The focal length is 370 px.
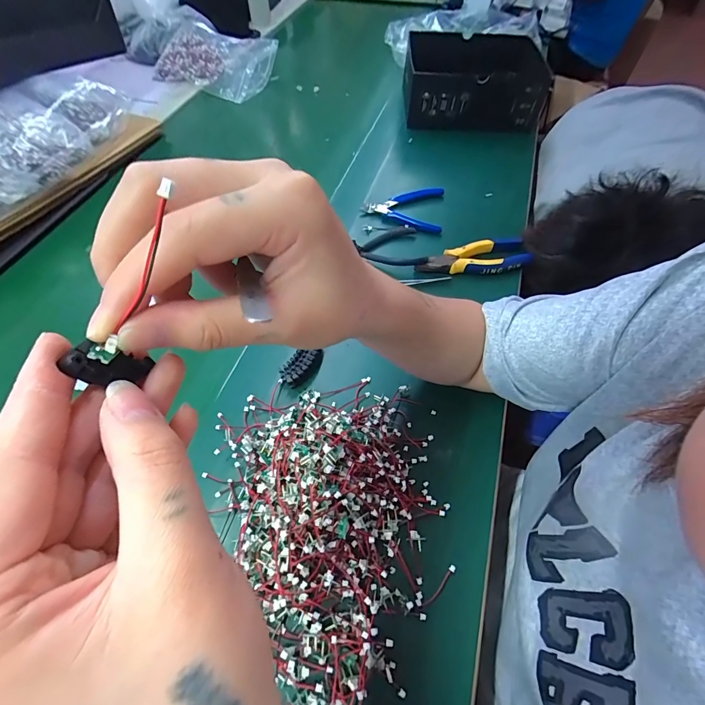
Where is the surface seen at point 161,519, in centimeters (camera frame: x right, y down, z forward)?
(-5.0, 4.4, 9.7)

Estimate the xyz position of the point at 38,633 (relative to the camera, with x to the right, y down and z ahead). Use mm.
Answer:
(-68, 61, 80)

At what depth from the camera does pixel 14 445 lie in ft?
0.314

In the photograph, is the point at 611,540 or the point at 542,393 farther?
the point at 542,393

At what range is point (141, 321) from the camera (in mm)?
121

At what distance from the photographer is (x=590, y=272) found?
48.5 cm

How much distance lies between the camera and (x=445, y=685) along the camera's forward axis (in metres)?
0.282

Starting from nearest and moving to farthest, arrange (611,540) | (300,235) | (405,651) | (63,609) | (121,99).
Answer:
(63,609) < (300,235) < (611,540) < (405,651) < (121,99)

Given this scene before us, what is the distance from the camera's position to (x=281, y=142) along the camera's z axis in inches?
42.63

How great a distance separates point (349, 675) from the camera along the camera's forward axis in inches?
10.86

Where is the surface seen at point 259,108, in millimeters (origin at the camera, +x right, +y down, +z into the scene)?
(-241, -635, 969)

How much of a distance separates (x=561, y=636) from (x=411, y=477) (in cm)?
15.1

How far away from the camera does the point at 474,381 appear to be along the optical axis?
0.364 meters

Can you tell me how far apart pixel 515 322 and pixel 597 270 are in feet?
0.870

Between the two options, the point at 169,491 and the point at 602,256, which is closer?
the point at 169,491

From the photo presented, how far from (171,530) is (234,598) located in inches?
1.01

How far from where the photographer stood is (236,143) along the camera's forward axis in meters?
1.091

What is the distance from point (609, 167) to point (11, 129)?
3.067ft

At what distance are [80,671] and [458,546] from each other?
0.307 meters

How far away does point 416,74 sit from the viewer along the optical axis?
0.634m

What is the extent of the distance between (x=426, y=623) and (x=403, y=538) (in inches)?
2.45

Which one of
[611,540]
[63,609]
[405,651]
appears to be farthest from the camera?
[405,651]

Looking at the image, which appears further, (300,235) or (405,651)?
(405,651)
